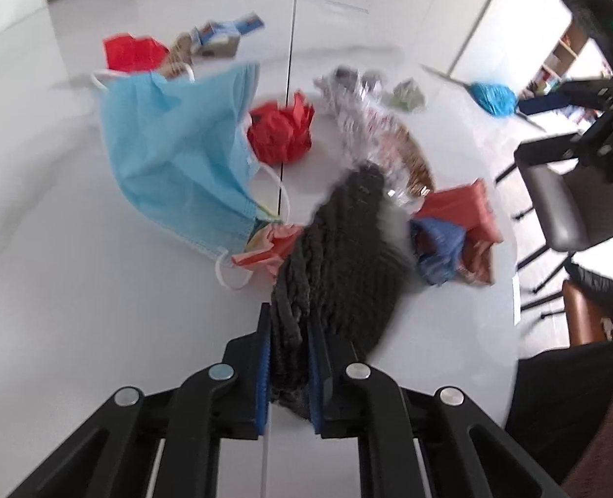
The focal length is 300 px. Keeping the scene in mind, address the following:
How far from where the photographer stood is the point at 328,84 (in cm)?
24.9

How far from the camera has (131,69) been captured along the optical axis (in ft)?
0.81

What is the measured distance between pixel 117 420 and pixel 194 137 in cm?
13.1

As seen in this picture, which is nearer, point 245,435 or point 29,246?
point 245,435

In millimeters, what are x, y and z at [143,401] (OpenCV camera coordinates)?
(-41, 40, 62)

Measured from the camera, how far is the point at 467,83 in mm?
1957

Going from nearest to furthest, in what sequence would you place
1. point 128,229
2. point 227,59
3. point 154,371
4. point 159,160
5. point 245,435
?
point 245,435, point 159,160, point 154,371, point 128,229, point 227,59

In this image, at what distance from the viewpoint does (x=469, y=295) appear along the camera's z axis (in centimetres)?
22.4

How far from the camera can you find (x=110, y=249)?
0.18m

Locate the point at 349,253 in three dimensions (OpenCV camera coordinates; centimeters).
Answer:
(2.0, 0.2, 14.2)

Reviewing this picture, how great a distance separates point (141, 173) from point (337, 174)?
0.16 m

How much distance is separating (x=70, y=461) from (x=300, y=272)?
0.328 ft

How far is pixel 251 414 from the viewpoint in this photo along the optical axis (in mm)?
65

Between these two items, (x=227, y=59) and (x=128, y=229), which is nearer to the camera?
(x=128, y=229)

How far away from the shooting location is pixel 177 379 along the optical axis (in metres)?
0.16

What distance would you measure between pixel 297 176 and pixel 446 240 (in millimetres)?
125

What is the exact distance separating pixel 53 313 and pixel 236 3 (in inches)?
21.15

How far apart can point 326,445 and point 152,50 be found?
0.40 meters

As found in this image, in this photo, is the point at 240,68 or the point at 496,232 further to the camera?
the point at 496,232

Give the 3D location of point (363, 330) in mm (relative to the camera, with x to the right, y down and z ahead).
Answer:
(28, 40, 144)

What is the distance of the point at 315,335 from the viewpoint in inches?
3.87

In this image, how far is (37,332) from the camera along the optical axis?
140mm

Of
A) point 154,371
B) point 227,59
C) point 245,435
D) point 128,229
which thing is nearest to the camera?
point 245,435
